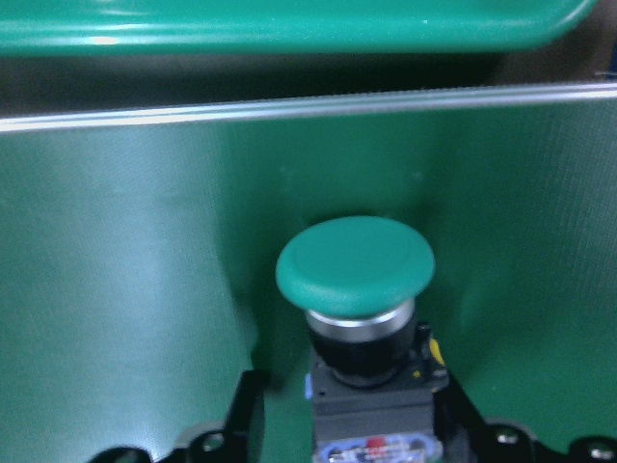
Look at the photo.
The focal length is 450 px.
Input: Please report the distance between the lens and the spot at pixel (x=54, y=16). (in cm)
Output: 14.9
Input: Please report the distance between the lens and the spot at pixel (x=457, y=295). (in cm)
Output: 13.7
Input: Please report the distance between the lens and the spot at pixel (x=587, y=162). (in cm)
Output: 12.0
